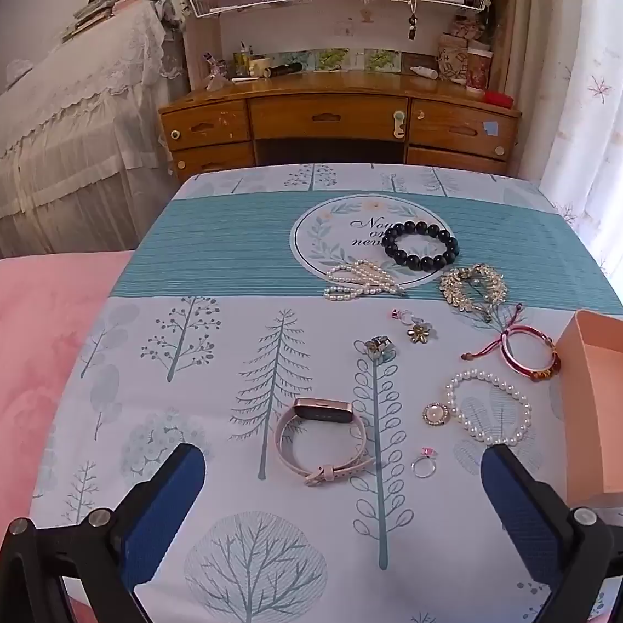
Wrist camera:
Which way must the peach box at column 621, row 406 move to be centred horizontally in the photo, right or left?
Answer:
Left
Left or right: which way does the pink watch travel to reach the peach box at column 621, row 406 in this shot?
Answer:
Right
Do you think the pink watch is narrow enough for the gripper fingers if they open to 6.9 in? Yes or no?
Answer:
Yes
